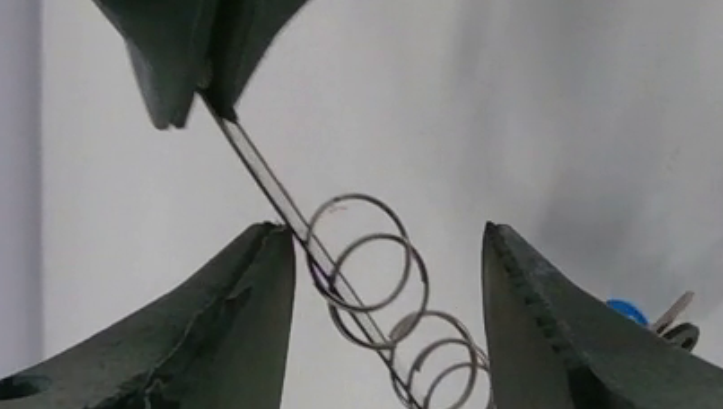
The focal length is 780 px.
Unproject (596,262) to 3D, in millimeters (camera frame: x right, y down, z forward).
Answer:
(89, 22, 295)

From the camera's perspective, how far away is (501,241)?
0.131m

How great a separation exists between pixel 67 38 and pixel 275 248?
0.468m

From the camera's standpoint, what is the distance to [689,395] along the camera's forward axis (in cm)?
7.0

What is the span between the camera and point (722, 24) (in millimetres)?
233

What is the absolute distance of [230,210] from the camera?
18.12 inches

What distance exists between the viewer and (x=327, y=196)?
0.394 meters

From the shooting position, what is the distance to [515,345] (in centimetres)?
10.7

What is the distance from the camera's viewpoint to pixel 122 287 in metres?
0.597

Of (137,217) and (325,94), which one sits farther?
(137,217)

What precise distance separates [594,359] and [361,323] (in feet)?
1.043

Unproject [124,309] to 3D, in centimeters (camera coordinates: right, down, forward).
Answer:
(-17.8, 7.8, 60.4)

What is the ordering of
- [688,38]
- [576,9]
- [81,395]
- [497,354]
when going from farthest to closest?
[576,9] > [688,38] > [497,354] > [81,395]

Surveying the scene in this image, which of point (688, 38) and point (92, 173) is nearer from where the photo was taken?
point (688, 38)

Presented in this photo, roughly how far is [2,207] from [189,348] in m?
0.621

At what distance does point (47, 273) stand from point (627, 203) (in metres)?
0.560

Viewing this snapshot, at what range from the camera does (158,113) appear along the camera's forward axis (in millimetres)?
136

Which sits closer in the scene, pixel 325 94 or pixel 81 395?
pixel 81 395

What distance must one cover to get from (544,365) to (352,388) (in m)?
0.353

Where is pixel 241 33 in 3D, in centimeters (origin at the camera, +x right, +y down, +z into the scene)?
(-1.8, -2.6, 11.8)

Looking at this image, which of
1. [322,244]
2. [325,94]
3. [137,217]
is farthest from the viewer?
[137,217]

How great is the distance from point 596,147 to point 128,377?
23.1cm

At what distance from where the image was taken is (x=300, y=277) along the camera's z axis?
43.2cm
